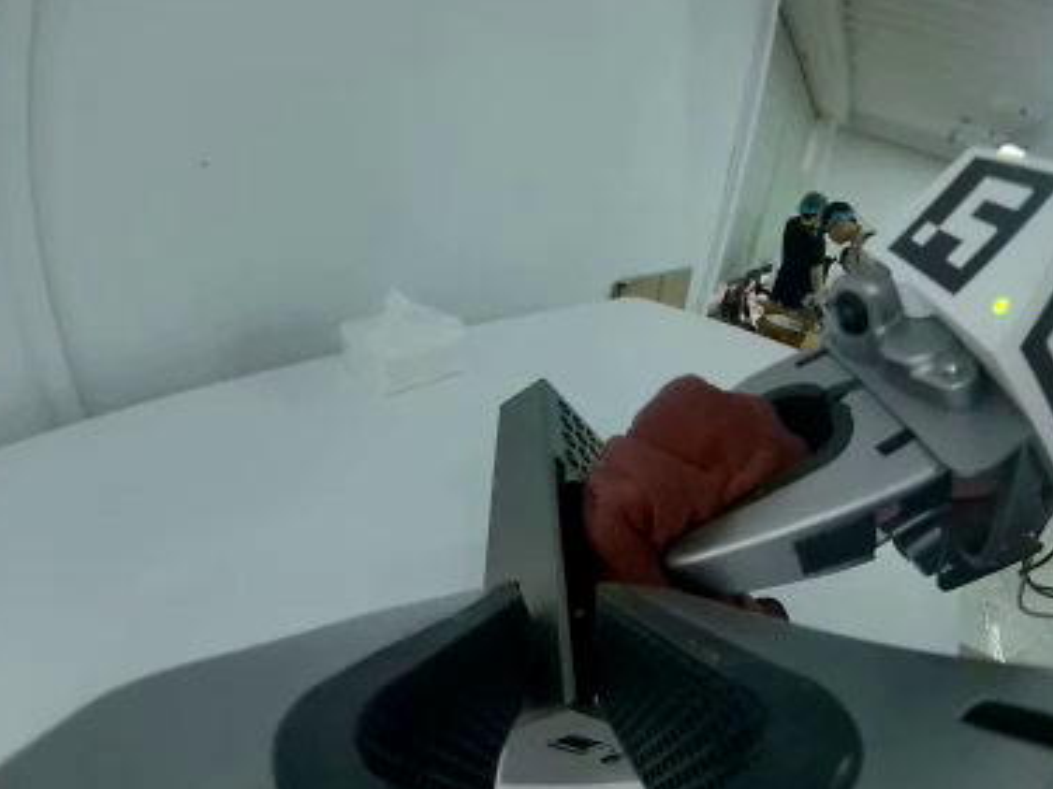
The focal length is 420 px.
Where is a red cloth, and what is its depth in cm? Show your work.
Pixel: (700, 445)
Edges: (633, 431), (712, 519)
Span in the image = sqrt((712 - 633)^2 + (519 - 431)^2) = 118 px
Physical span ≈ 4.1 cm
Distance from the camera = focal length * physical span / span in the image = 420 * 4.1 / 118 = 14.6 cm
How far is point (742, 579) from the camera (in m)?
0.13
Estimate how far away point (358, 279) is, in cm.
51.6
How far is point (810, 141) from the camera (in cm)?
373.0
